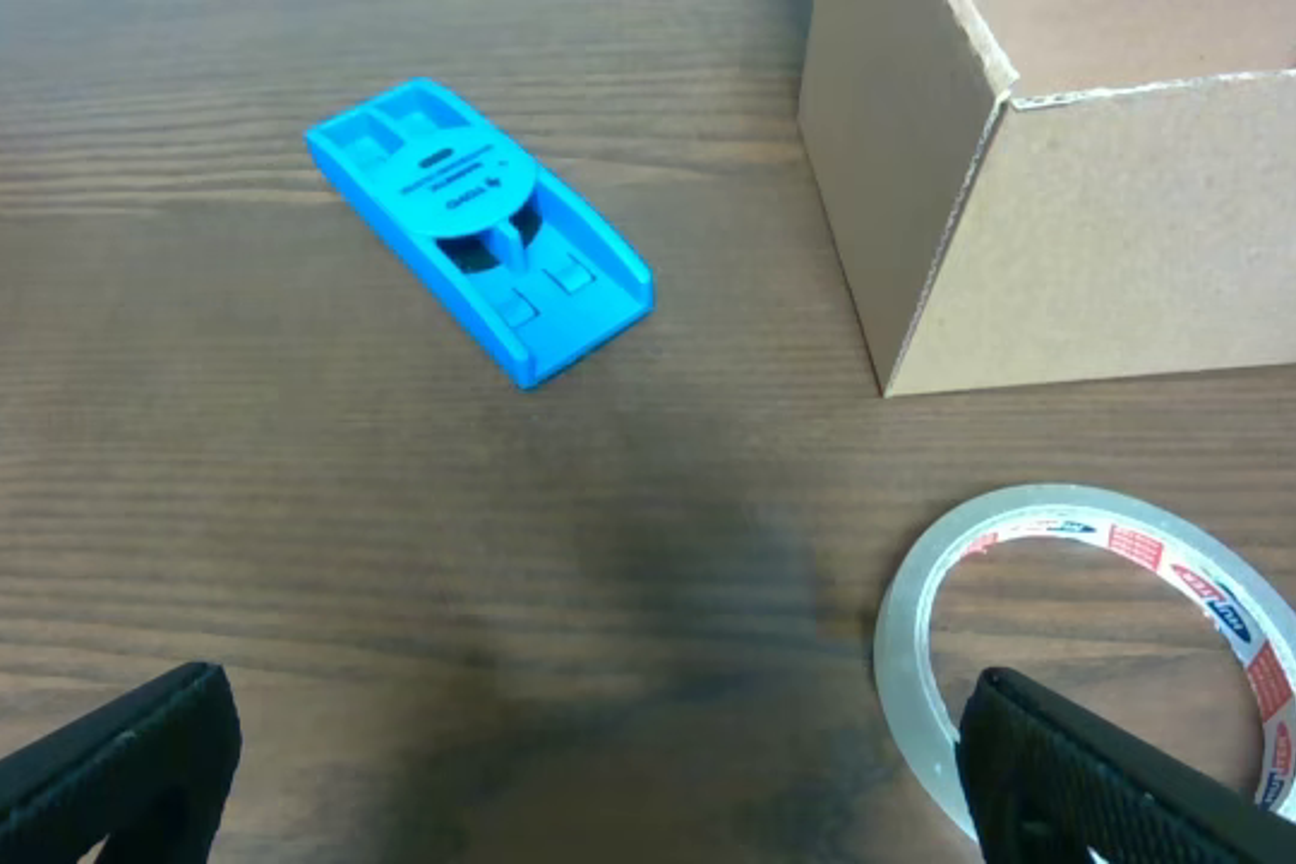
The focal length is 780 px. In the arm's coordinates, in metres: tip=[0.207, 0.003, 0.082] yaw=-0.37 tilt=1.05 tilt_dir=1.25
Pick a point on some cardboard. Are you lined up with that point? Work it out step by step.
Cardboard: pixel (1083, 152)
Where the gripper would land if lowered vertically: (615, 819)
Error right in the picture ≈ 0.099 m
Error up in the picture ≈ 0.109 m
Picture right, in the arm's axes = (cos(yaw), sin(yaw)) = (cos(-0.37), sin(-0.37)) = (0.932, -0.362)
Picture up, in the arm's axes = (-sin(yaw), cos(yaw)) = (0.362, 0.932)
Move = error right · picture right + error up · picture up = 0.099 · (0.932, -0.362) + 0.109 · (0.362, 0.932) = (0.132, 0.066) m
New position = tip + move = (0.207, 0.003) + (0.132, 0.066) = (0.339, 0.069) m
Distance to move = √(0.132² + 0.066²) = 0.148 m
Lined up (within 0.02 m)? 0.148 ≥ 0.02, so no
